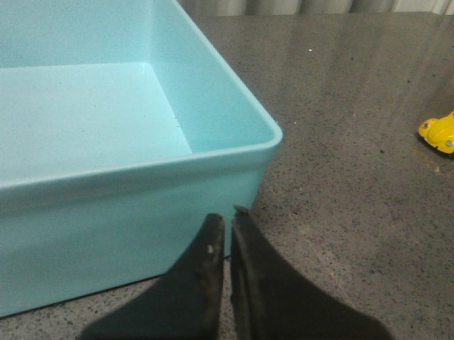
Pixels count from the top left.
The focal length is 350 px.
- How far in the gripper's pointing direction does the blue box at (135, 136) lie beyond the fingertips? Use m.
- 0.206 m
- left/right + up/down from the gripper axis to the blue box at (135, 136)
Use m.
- 0.080 m left and 0.022 m down
